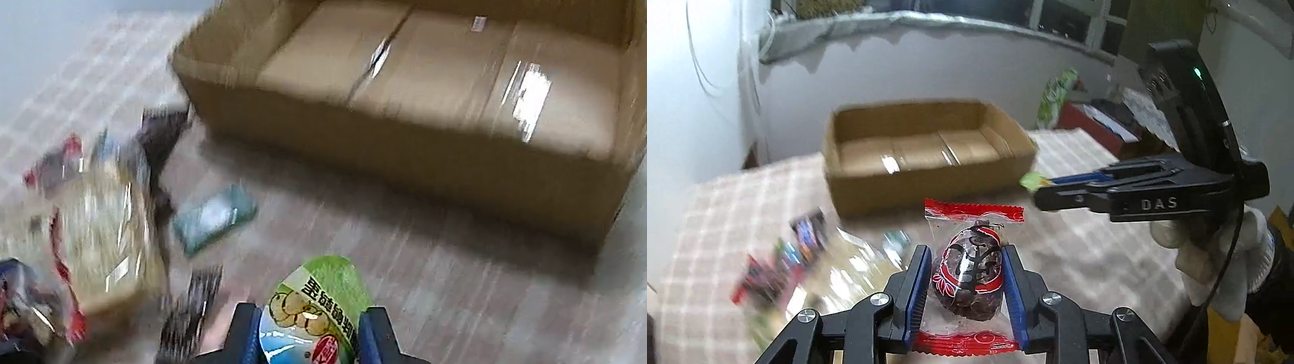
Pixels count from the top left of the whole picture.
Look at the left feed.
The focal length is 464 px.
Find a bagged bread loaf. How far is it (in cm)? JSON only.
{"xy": [107, 238], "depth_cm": 20.9}
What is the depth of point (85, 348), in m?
0.222
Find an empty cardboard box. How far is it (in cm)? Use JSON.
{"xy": [422, 88], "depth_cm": 27.1}
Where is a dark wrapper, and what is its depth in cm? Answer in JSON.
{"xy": [190, 318], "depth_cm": 21.9}
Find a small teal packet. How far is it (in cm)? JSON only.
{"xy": [216, 216], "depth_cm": 25.3}
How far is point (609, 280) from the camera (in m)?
0.173
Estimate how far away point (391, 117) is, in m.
0.185
